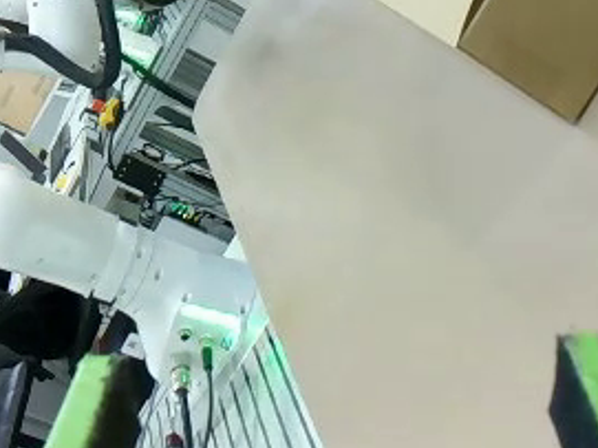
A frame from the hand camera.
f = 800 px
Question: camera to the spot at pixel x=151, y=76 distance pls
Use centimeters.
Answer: 227.1 cm

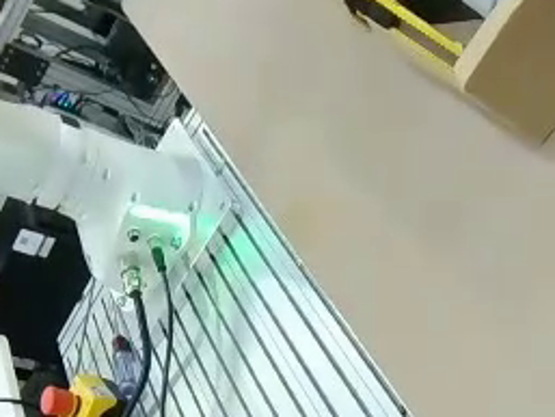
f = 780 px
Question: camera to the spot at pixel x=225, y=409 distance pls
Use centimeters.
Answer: 81.6 cm

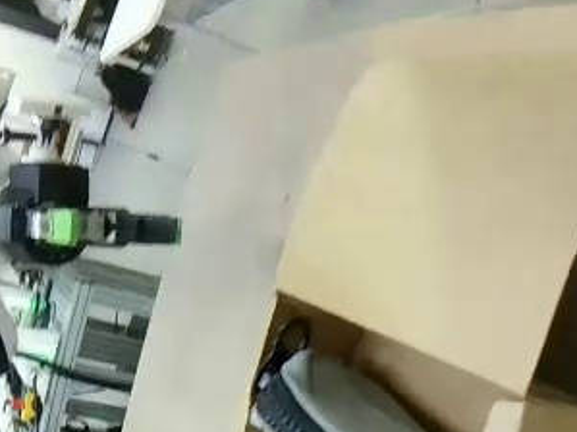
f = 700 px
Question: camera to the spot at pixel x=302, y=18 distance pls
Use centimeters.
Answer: 301.2 cm

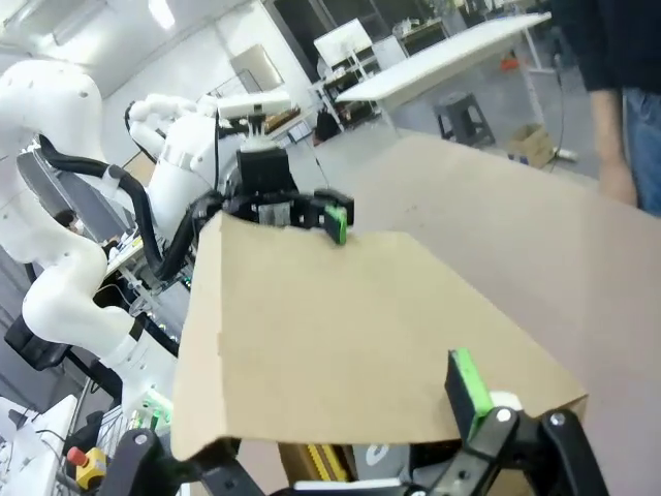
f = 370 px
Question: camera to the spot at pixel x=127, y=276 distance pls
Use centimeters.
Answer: 205.9 cm

